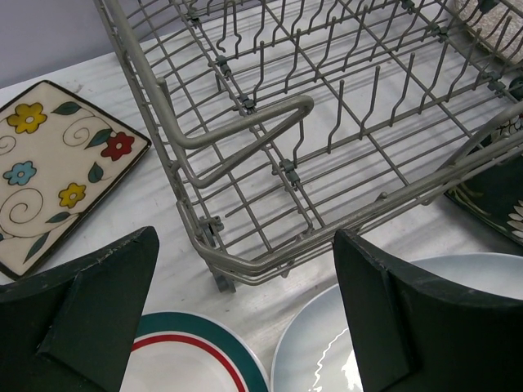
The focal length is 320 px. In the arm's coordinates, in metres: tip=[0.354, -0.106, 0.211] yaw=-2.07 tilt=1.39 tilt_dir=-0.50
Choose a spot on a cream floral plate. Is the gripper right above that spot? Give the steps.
Cream floral plate: pixel (66, 151)
Going straight down, the gripper lands at: (246, 264)
Error right in the image ≈ -0.235 m
Error up in the image ≈ 0.191 m
Image right, in the arm's axes = (cos(yaw), sin(yaw)) = (cos(-2.07), sin(-2.07)) = (-0.479, -0.878)
Image up, in the arm's axes = (-sin(yaw), cos(yaw)) = (0.878, -0.479)
Move = error right · image right + error up · image up = -0.235 · (-0.479, -0.878) + 0.191 · (0.878, -0.479) = (0.280, 0.115) m
Target = tip + move = (0.354, -0.106) + (0.280, 0.115) = (0.634, 0.009) m
Length of the move = √(0.280² + 0.115²) = 0.303 m
Lined up (within 0.02 m)? 0.303 ≥ 0.02, so no
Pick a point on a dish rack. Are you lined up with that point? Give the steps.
Dish rack: pixel (291, 192)
Going straight down, the gripper lands at: (246, 264)
Error right in the image ≈ 0.040 m
Error up in the image ≈ 0.102 m
Image right, in the arm's axes = (cos(yaw), sin(yaw)) = (cos(-2.07), sin(-2.07)) = (-0.479, -0.878)
Image up, in the arm's axes = (-sin(yaw), cos(yaw)) = (0.878, -0.479)
Move = error right · image right + error up · image up = 0.040 · (-0.479, -0.878) + 0.102 · (0.878, -0.479) = (0.070, -0.084) m
Target = tip + move = (0.354, -0.106) + (0.070, -0.084) = (0.424, -0.190) m
Length of the move = √(0.070² + (-0.084)²) = 0.109 m
Lined up (within 0.02 m)? 0.109 ≥ 0.02, so no
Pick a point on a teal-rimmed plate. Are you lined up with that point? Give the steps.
Teal-rimmed plate: pixel (184, 351)
Going straight down, the gripper lands at: (246, 264)
Error right in the image ≈ -0.063 m
Error up in the image ≈ -0.038 m
Image right, in the arm's axes = (cos(yaw), sin(yaw)) = (cos(-2.07), sin(-2.07)) = (-0.479, -0.878)
Image up, in the arm's axes = (-sin(yaw), cos(yaw)) = (0.878, -0.479)
Move = error right · image right + error up · image up = -0.063 · (-0.479, -0.878) + (-0.038) · (0.878, -0.479) = (-0.003, 0.074) m
Target = tip + move = (0.354, -0.106) + (-0.003, 0.074) = (0.351, -0.032) m
Length of the move = √((-0.003)² + 0.074²) = 0.074 m
Lined up (within 0.02 m)? 0.074 ≥ 0.02, so no
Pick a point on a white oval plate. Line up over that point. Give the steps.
White oval plate: pixel (315, 359)
Going straight down, the gripper lands at: (246, 264)
Error right in the image ≈ 0.060 m
Error up in the image ≈ -0.045 m
Image right, in the arm's axes = (cos(yaw), sin(yaw)) = (cos(-2.07), sin(-2.07)) = (-0.479, -0.878)
Image up, in the arm's axes = (-sin(yaw), cos(yaw)) = (0.878, -0.479)
Move = error right · image right + error up · image up = 0.060 · (-0.479, -0.878) + (-0.045) · (0.878, -0.479) = (-0.068, -0.031) m
Target = tip + move = (0.354, -0.106) + (-0.068, -0.031) = (0.286, -0.137) m
Length of the move = √((-0.068)² + (-0.031)²) = 0.075 m
Lined up before moving (within 0.02 m)? 0.075 ≥ 0.02, so no
